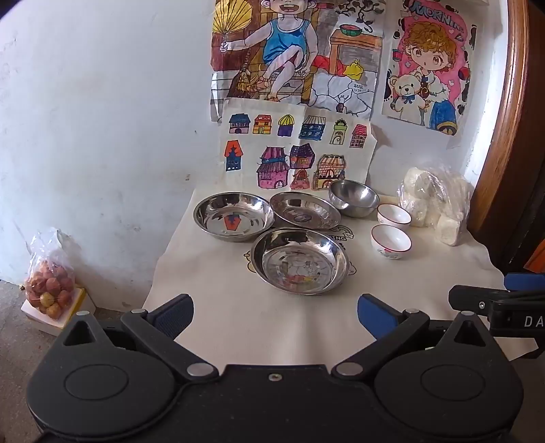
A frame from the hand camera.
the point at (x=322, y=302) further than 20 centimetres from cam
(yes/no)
yes
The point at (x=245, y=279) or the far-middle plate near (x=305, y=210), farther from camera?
far-middle plate near (x=305, y=210)
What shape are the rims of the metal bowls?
The rims of the metal bowls are round.
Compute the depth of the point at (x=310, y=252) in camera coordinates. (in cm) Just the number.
44.8
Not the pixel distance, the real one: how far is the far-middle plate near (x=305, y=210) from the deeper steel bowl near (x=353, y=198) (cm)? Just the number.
12.5
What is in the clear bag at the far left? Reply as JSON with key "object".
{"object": "round reddish fruit"}
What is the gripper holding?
The gripper is not holding anything.
